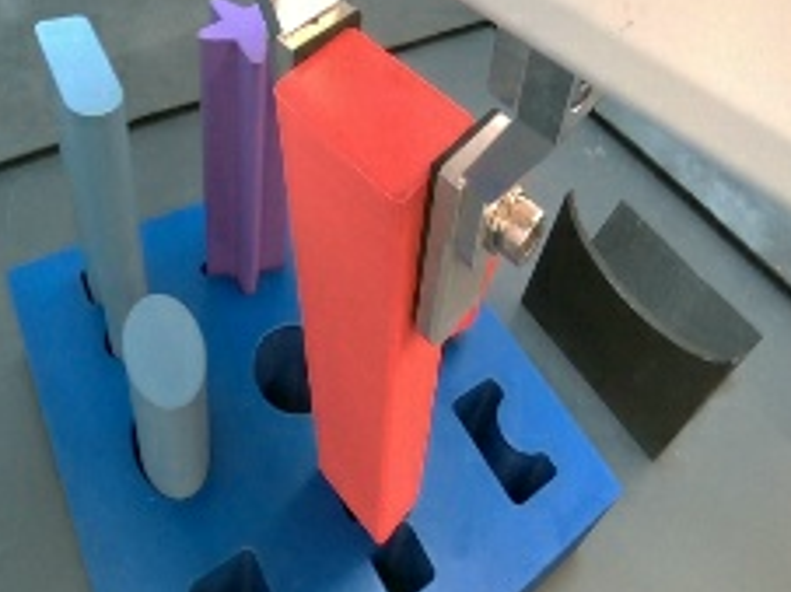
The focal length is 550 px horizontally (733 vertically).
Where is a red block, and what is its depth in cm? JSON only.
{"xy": [362, 131], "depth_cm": 11.7}
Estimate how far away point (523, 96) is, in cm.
9.6
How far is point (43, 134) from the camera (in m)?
0.391
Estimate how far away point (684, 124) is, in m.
0.064
